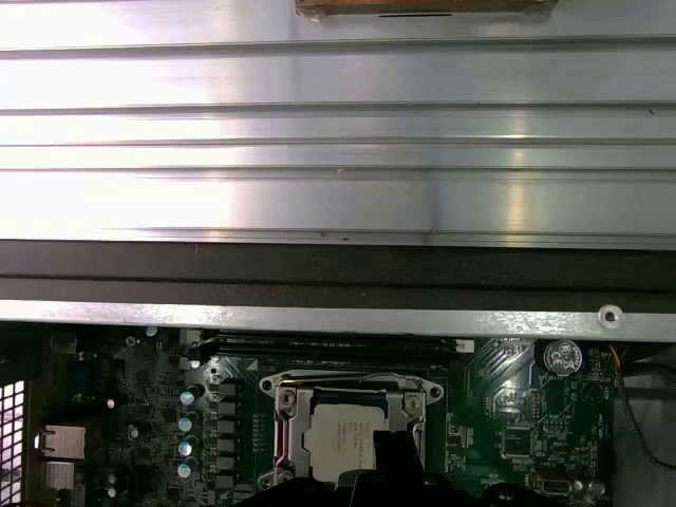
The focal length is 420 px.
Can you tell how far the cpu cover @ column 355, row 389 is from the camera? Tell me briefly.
Roughly 9.1 inches.
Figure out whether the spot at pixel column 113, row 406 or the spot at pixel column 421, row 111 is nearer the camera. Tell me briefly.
The spot at pixel column 421, row 111 is the nearer one.
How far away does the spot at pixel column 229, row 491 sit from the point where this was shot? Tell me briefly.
Approximately 9.4 inches.
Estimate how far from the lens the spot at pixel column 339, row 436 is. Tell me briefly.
About 9.0 inches.
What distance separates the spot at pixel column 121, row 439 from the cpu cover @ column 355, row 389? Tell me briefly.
Looks like 5.5 inches.
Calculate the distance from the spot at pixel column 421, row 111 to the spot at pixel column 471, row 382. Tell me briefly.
My estimate is 5.8 inches.
